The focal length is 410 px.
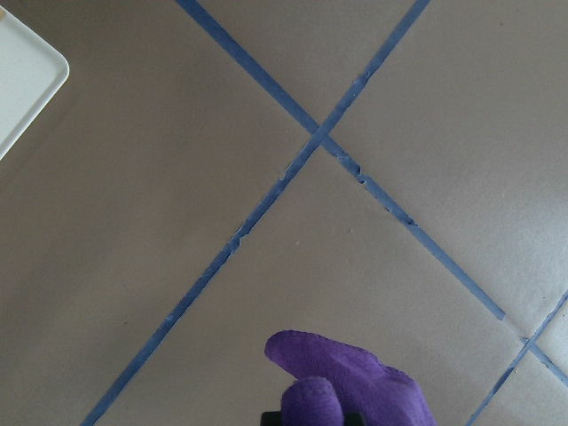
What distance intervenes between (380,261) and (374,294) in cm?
3.3

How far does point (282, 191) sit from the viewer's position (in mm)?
331

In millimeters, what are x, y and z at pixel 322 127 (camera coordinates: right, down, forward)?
(31, -70, 329)

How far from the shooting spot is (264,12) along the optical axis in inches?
11.42

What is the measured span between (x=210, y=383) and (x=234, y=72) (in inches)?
10.03

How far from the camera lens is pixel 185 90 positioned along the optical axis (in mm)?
284

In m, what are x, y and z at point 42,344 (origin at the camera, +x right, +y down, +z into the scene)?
(-0.174, 0.093, 0.295)

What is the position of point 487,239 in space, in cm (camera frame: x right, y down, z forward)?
(21.2, 2.5, 42.9)

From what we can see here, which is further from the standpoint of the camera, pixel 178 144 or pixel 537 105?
pixel 537 105

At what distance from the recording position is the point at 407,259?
1.300ft

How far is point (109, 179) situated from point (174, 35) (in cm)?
10.6

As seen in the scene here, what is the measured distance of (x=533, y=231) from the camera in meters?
0.45

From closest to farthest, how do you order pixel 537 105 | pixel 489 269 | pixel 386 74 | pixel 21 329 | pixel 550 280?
pixel 21 329, pixel 386 74, pixel 537 105, pixel 489 269, pixel 550 280

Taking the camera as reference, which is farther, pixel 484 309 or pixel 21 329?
pixel 484 309

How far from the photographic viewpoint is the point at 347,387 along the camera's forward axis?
0.16 meters

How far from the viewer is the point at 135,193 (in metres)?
0.29

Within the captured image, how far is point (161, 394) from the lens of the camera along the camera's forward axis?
1.110 ft

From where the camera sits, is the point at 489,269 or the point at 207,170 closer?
the point at 207,170

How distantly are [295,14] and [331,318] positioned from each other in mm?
257

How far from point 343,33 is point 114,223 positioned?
0.723 ft

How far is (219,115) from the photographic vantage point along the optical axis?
0.30 meters

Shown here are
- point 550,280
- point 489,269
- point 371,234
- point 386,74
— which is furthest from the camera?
point 550,280

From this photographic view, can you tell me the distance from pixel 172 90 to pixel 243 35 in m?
0.06
